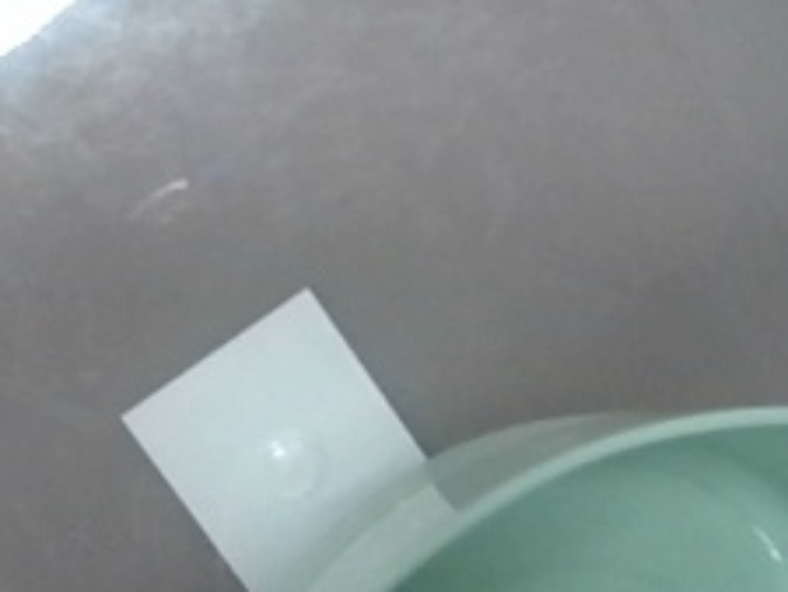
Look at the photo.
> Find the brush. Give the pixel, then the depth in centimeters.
I don't see a brush.
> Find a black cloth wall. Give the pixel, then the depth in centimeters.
I can't tell, because I don't see any black cloth wall.
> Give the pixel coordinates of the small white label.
x=274, y=439
